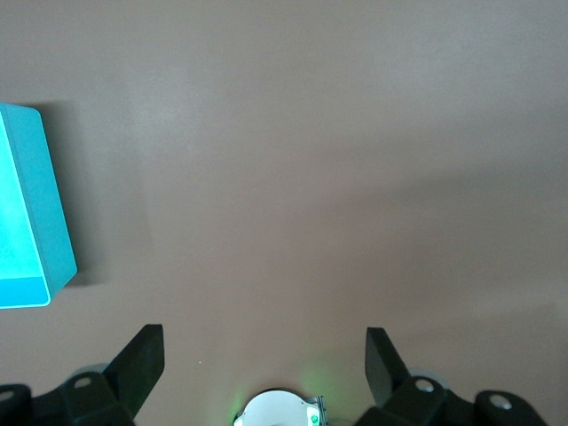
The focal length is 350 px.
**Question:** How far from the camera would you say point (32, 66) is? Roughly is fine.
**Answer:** 55 centimeters

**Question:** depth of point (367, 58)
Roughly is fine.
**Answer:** 57 centimeters

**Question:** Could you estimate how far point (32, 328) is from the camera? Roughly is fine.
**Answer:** 67 centimeters

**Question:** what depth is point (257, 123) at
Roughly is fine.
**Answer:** 59 centimeters

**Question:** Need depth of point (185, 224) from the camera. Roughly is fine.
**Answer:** 63 centimeters

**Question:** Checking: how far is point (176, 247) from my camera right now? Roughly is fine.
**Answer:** 64 centimeters

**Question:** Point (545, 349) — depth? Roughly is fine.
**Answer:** 74 centimeters

